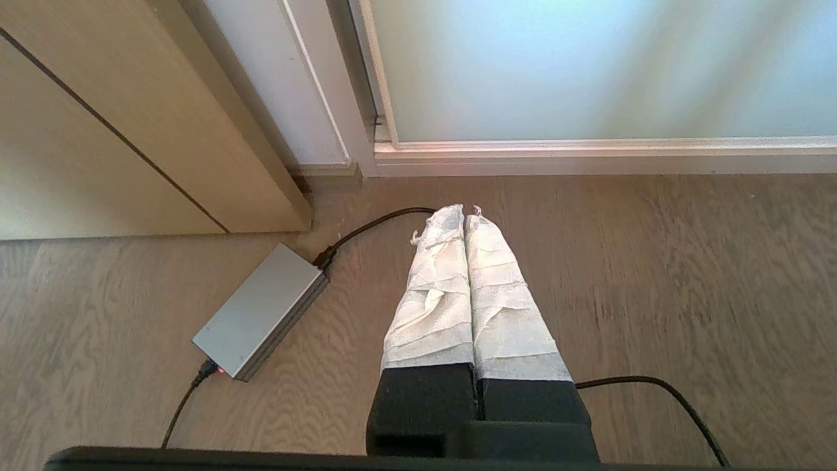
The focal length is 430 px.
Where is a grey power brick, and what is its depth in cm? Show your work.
Location: (261, 311)
Opposite edges: (216, 364), (306, 261)
Size in the image = √((306 − 216)² + (364 − 261)²) = 137 px
Physical size ≈ 22.0 cm
Distance from the camera = focal length × physical size / size in the image = 430 × 22.0 / 137 = 69.1 cm
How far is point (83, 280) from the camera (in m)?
0.841
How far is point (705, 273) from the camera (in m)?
0.738
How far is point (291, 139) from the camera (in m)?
0.733
